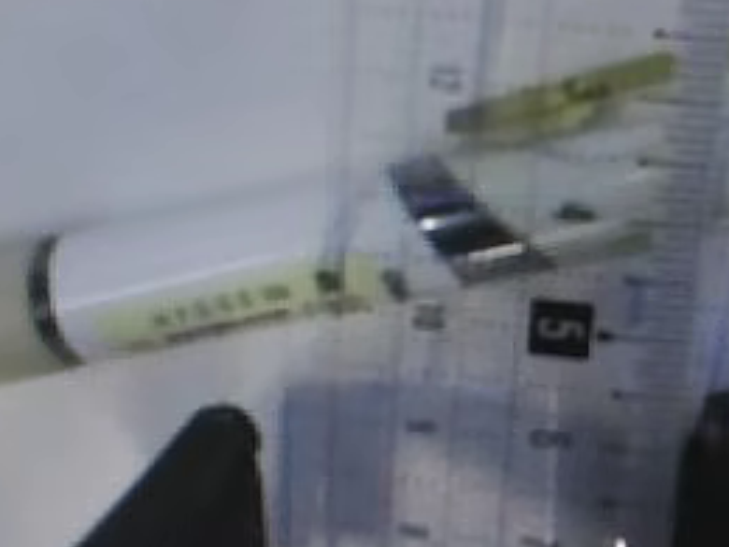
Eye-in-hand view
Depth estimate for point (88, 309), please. 11.8 centimeters
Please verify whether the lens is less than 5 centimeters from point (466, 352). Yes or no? no
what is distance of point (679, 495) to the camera 11.4 centimeters
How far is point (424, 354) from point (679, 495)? 2.4 centimeters
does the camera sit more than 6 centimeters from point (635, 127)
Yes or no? yes
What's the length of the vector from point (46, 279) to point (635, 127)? 5.1 centimeters
